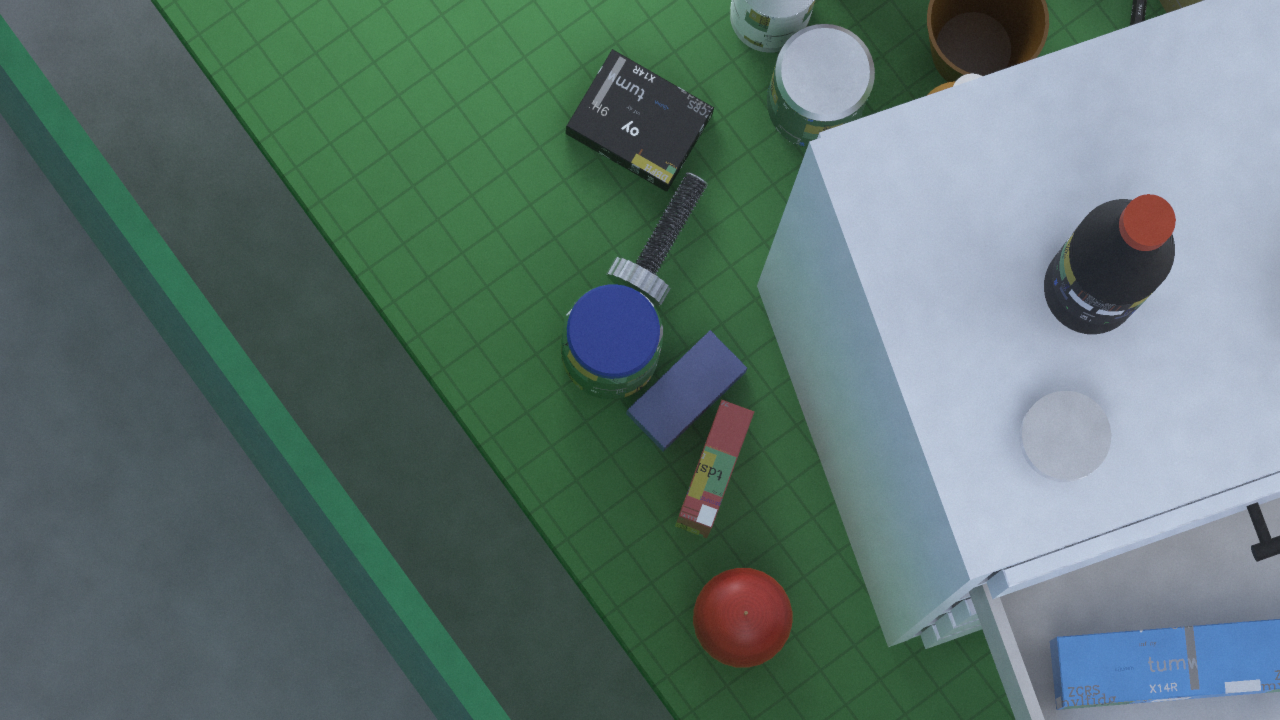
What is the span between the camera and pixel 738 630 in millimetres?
2938

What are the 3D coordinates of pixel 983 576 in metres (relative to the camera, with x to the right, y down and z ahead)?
(0.214, 0.135, 2.485)

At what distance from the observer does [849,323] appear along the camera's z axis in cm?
260.9

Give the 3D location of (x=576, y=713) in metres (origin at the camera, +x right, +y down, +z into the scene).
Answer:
(-0.058, 0.323, 3.644)

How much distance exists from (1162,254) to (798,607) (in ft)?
2.44

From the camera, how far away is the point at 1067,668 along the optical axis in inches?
103.68

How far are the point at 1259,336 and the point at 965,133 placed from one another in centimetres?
22.4

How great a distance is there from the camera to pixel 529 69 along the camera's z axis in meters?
3.06

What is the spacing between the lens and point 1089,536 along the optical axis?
2.48 meters

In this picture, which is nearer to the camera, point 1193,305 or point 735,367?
point 1193,305

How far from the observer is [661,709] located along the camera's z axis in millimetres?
3647

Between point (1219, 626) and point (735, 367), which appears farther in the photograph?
point (735, 367)

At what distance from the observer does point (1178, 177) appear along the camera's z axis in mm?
2510

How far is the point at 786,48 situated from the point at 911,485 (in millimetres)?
496

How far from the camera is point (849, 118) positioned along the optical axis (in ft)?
9.75

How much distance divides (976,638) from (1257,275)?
587 mm

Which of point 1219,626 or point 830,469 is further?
point 830,469
